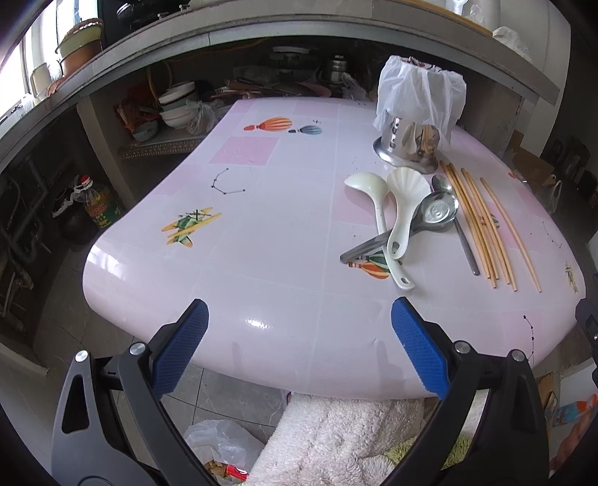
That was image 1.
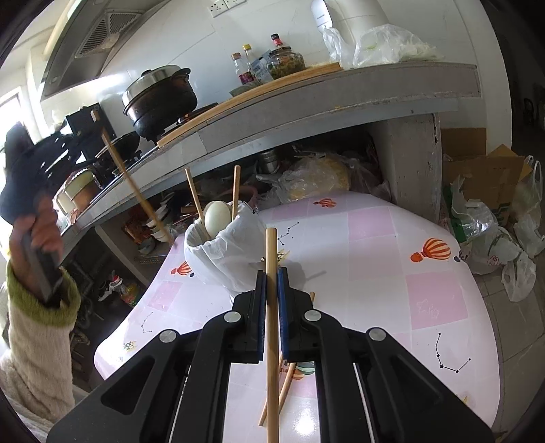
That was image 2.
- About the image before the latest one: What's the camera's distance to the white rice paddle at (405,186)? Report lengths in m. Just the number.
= 0.293
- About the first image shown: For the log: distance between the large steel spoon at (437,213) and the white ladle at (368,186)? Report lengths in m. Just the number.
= 0.096
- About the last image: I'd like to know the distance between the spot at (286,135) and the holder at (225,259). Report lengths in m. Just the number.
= 0.282
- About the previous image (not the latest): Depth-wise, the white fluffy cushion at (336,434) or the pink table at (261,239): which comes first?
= white fluffy cushion
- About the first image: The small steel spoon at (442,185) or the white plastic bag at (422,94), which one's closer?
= white plastic bag
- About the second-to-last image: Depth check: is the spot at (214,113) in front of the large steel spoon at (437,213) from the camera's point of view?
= no
